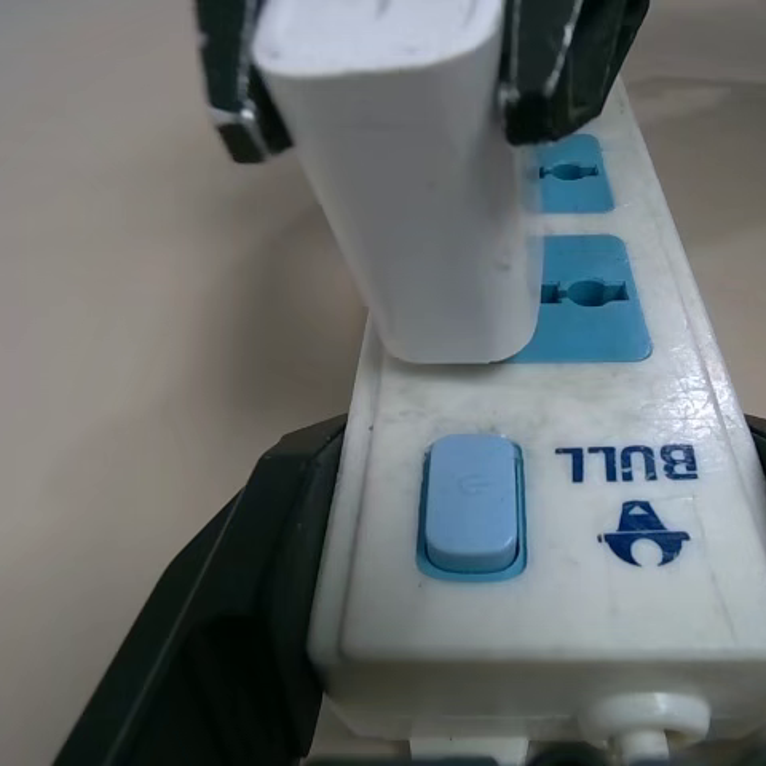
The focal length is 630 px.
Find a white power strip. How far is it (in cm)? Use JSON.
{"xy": [604, 529], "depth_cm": 7.6}
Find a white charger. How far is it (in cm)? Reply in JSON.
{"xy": [414, 192], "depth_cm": 6.2}
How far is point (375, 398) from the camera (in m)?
0.091
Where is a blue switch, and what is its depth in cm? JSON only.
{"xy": [473, 508], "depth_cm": 7.5}
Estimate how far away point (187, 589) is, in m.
0.063
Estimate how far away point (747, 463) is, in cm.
8.1
